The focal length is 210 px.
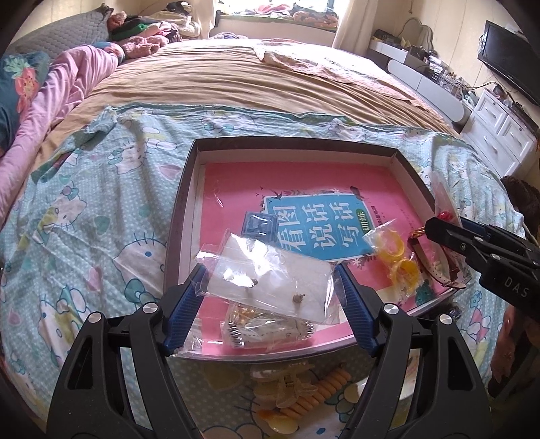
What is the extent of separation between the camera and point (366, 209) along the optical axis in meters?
0.232

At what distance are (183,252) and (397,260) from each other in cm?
20.4

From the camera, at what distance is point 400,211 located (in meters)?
0.242

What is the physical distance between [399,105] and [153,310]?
2.587ft

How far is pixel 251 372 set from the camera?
0.113 metres

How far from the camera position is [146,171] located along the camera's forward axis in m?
0.228

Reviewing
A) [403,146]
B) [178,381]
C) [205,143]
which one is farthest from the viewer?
[403,146]

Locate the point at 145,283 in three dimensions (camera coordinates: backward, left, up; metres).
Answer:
(-0.154, 0.110, -0.059)

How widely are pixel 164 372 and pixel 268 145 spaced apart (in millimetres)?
251

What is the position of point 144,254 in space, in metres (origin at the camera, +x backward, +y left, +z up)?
(-0.169, 0.118, -0.037)

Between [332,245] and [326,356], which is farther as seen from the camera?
[332,245]

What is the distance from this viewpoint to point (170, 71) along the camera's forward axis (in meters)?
0.532

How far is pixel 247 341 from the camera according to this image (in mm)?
123

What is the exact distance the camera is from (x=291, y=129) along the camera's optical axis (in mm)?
328

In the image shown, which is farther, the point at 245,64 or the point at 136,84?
the point at 245,64

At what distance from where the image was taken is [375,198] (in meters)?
0.252

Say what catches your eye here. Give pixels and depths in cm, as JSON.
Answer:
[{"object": "pink book", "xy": [304, 216], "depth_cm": 21.7}, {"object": "tray", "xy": [182, 216], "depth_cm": 17.6}]

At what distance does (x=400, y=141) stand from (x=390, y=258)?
302 mm
